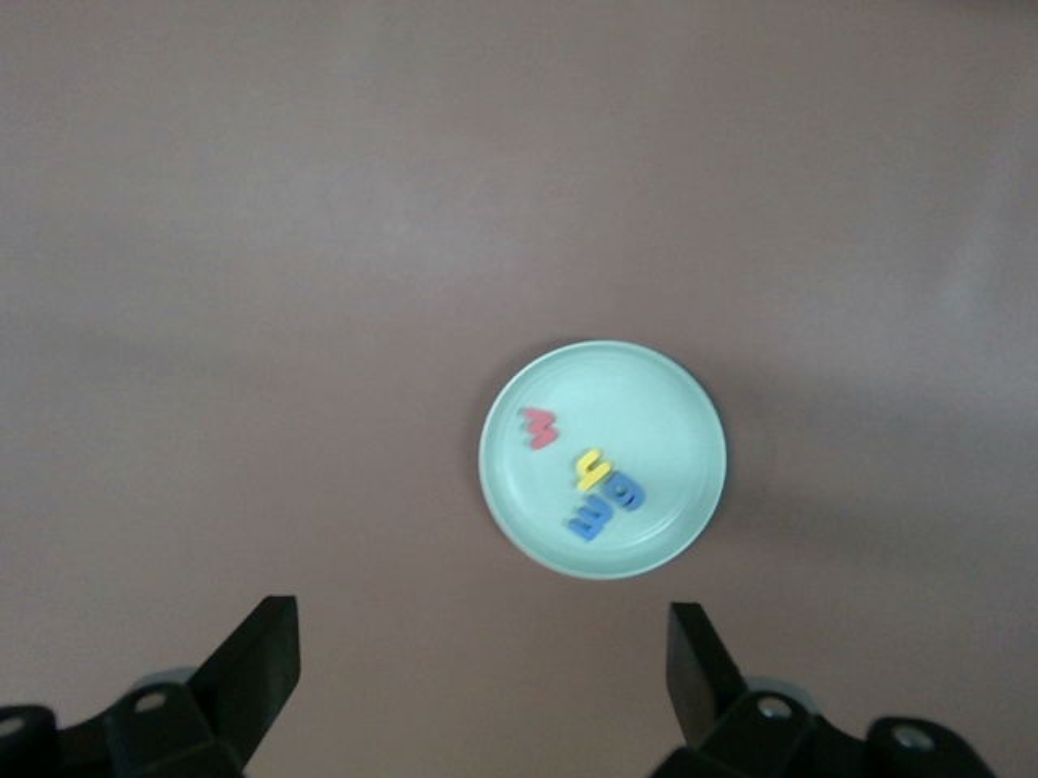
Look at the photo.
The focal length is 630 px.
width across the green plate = 20.0 centimetres.
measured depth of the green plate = 54.0 centimetres.
